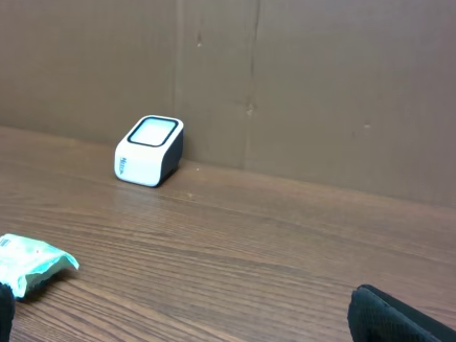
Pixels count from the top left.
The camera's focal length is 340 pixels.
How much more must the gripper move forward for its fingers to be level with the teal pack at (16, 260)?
204 mm
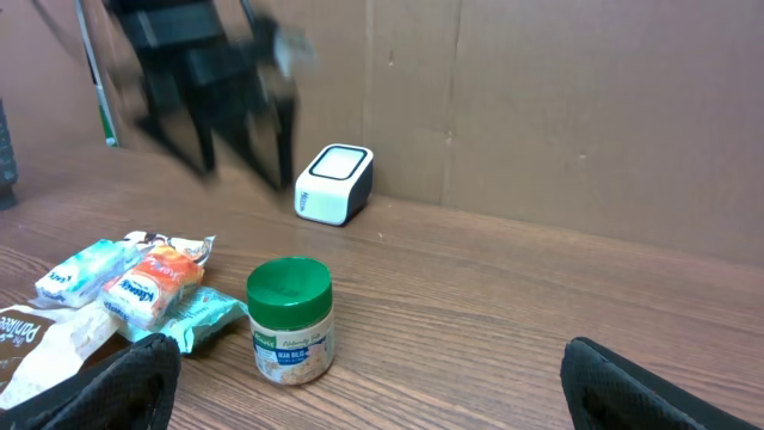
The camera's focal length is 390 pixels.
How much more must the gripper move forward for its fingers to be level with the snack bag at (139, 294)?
189 mm
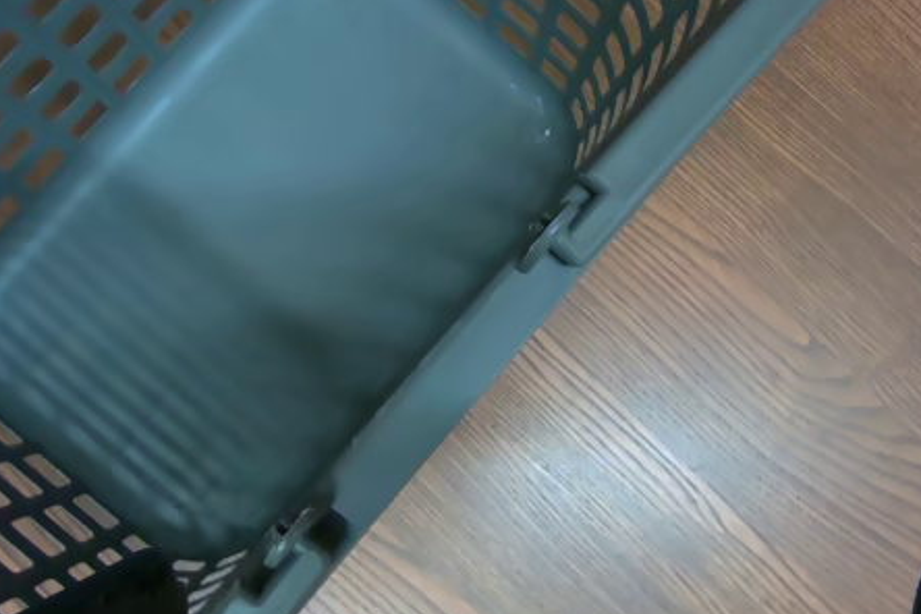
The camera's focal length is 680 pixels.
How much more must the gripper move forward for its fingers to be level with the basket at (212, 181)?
365 mm
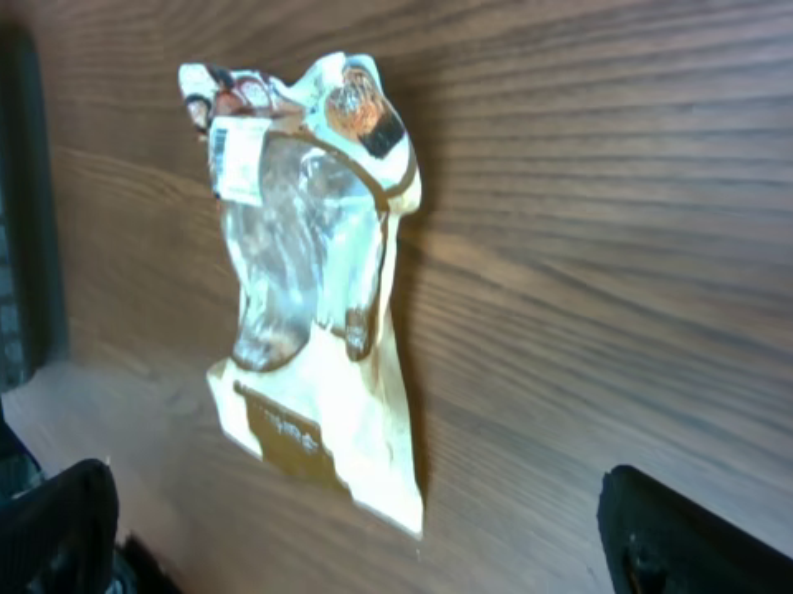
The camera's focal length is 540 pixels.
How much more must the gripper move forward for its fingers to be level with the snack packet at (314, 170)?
150 mm
